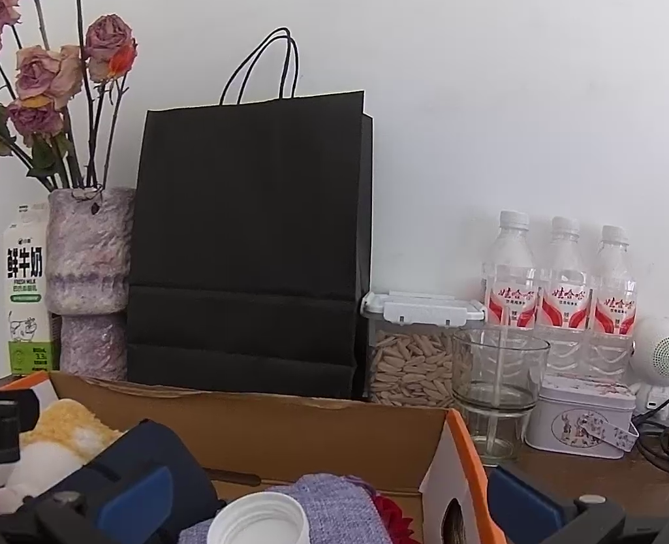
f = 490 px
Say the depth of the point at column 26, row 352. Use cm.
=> 55.1 cm
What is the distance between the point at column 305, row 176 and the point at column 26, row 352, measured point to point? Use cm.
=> 43.8 cm
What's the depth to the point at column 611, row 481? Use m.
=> 0.341 m
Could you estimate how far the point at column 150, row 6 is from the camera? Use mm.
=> 600 mm
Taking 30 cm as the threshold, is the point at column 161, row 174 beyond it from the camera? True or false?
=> true
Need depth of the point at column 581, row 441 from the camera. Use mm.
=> 398 mm
